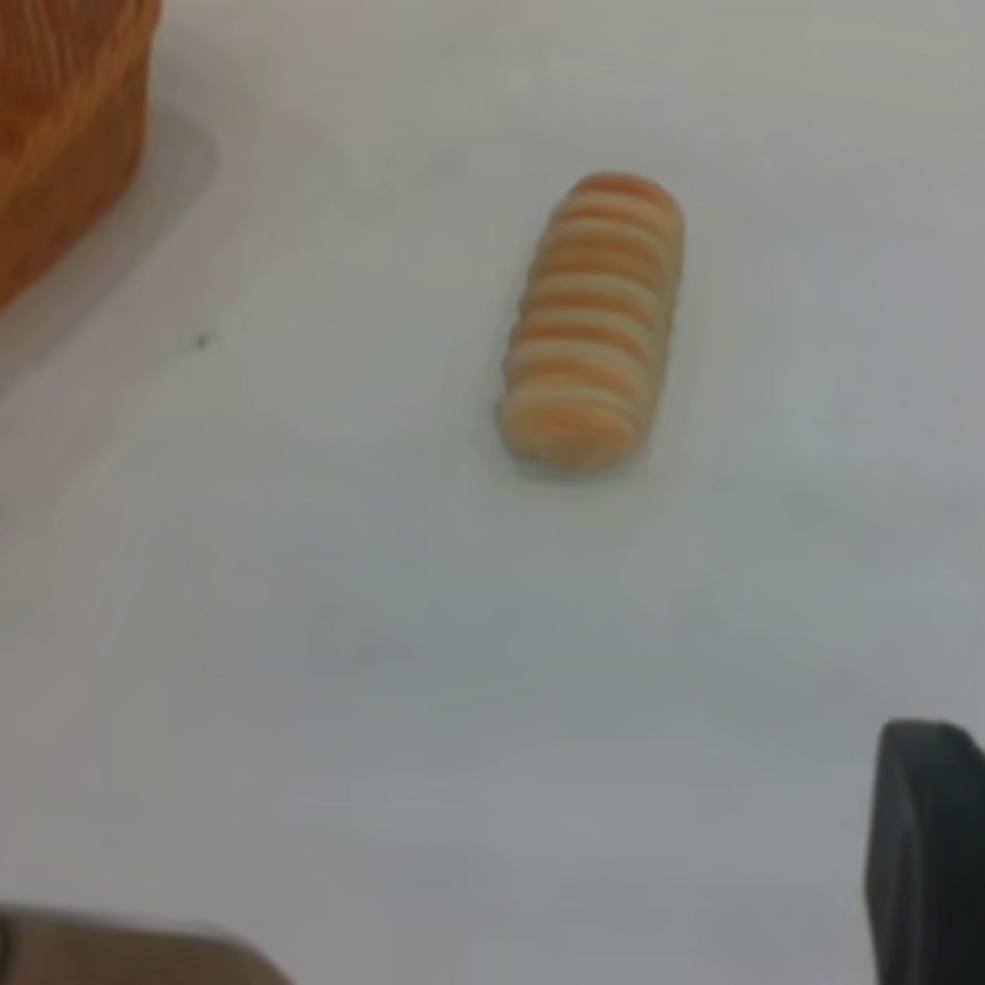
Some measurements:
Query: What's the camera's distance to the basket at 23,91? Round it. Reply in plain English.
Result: The basket at 23,91 is at a depth of 0.58m.
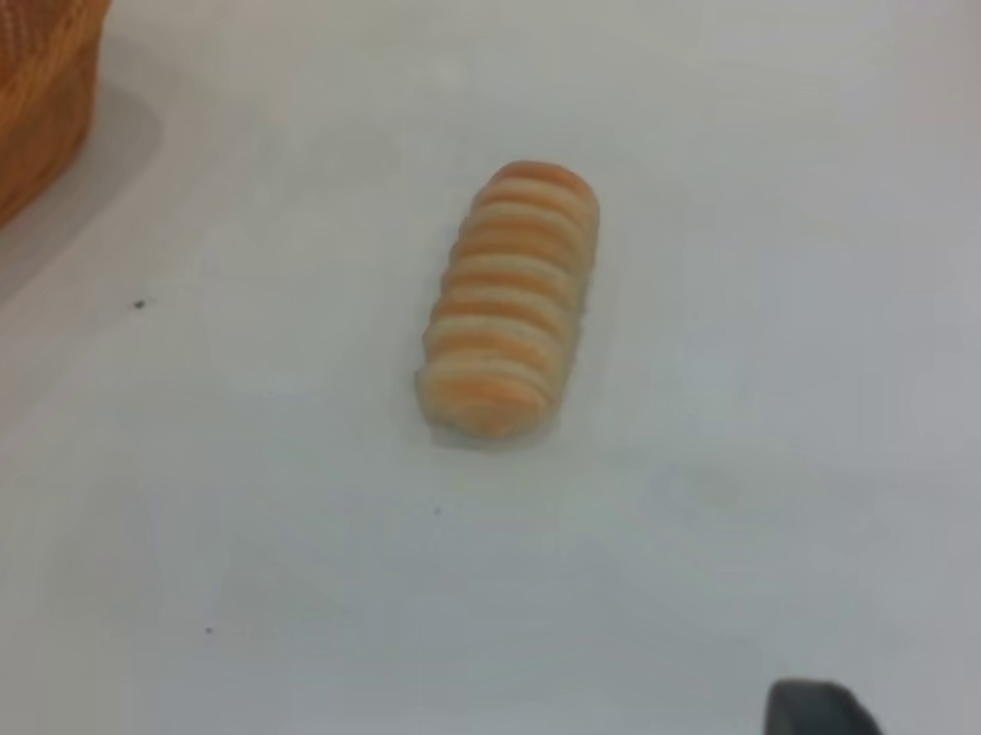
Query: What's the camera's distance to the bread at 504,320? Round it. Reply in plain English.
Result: The bread at 504,320 is at a depth of 0.49m.
